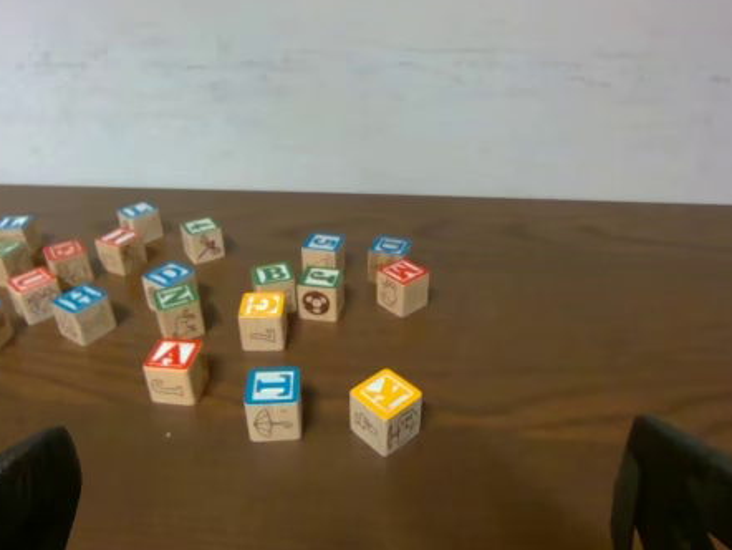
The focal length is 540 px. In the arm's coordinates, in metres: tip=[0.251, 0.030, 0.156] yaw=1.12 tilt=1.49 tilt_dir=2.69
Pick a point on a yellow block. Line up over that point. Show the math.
Yellow block: pixel (386, 408)
Spot straight below the gripper: below the picture
Gap right in the picture ≈ 0.019 m
Gap up in the picture ≈ 0.155 m
Picture right, in the arm's axes = (cos(yaw), sin(yaw)) = (cos(1.12), sin(1.12)) = (0.436, 0.900)
Picture up, in the arm's axes = (-sin(yaw), cos(yaw)) = (-0.900, 0.436)
Move = gap right · picture right + gap up · picture up = 0.019 · (0.436, 0.900) + 0.155 · (-0.900, 0.436) = (-0.131, 0.085) m
New position = tip + move = (0.251, 0.030) + (-0.131, 0.085) = (0.120, 0.115) m
Distance to move = √((-0.131)² + 0.085²) = 0.156 m
Lined up before the move (within 0.02 m)? 0.156 ≥ 0.02, so no
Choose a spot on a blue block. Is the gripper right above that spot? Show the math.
Blue block: pixel (272, 395)
Spot straight below the gripper: below the picture
Gap right in the picture ≈ -0.044 m
Gap up in the picture ≈ 0.166 m
Picture right, in the arm's axes = (cos(yaw), sin(yaw)) = (cos(1.12), sin(1.12)) = (0.436, 0.900)
Picture up, in the arm's axes = (-sin(yaw), cos(yaw)) = (-0.900, 0.436)
Move = gap right · picture right + gap up · picture up = -0.044 · (0.436, 0.900) + 0.166 · (-0.900, 0.436) = (-0.169, 0.033) m
New position = tip + move = (0.251, 0.030) + (-0.169, 0.033) = (0.082, 0.063) m
Distance to move = √((-0.169)² + 0.033²) = 0.172 m
Lined up (within 0.02 m)? 0.172 ≥ 0.02, so no
